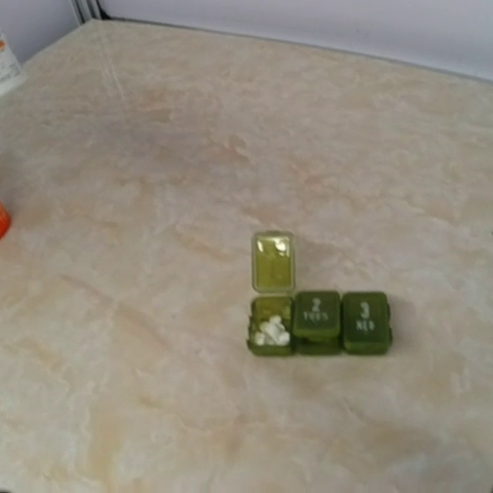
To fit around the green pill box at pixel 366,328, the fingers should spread 2.8 centimeters.
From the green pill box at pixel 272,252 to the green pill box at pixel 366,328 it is 7.9 centimeters.
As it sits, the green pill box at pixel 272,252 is 4.6 centimeters tall.
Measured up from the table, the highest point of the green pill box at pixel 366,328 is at 2.6 centimeters.
